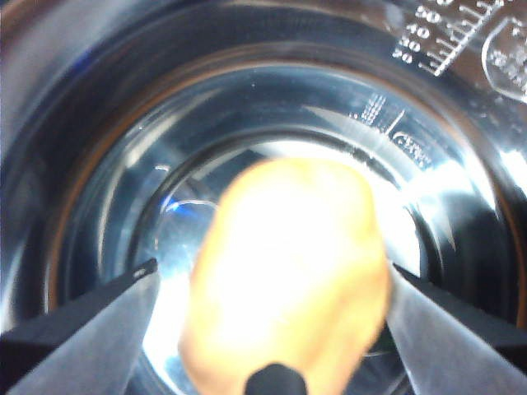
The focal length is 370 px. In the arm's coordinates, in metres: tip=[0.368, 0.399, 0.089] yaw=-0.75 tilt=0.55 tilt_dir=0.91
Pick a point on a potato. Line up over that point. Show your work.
Potato: at (288, 281)
Spot straight below the gripper: (269, 268)
Offset right in the picture ≈ 0.007 m
Offset up in the picture ≈ -0.002 m
Picture right, in the arm's axes = (cos(yaw), sin(yaw)) = (cos(-0.75), sin(-0.75)) = (0.732, -0.682)
Picture up, in the arm's axes = (-sin(yaw), cos(yaw)) = (0.682, 0.732)
Move = offset right × picture right + offset up × picture up = 0.007 × (0.732, -0.682) + (-0.002) × (0.682, 0.732) = (0.004, -0.006) m
Target = tip + move = (0.368, 0.399) + (0.004, -0.006) = (0.372, 0.393) m
Distance to move = √(0.004² + (-0.006)²) = 0.007 m
Lined up before the move (within 0.02 m)? 0.007 < 0.02, so yes
